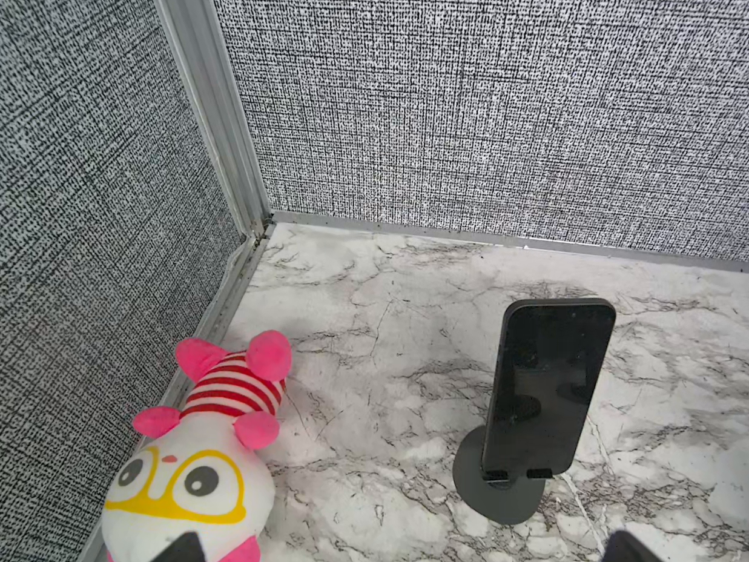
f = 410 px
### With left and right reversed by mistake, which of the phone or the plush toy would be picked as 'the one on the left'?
the phone

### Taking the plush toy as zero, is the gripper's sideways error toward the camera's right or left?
right

